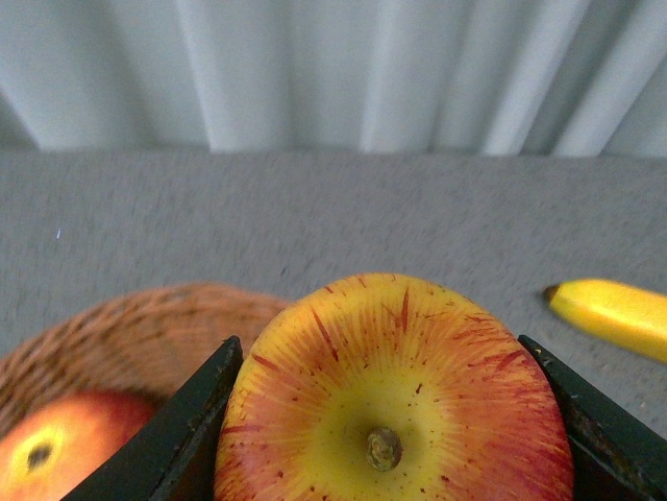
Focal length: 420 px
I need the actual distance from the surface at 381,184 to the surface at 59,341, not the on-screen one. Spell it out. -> Twenty-six centimetres
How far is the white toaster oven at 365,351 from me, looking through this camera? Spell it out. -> Not in frame
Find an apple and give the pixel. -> 391,401
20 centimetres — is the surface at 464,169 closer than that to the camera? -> No
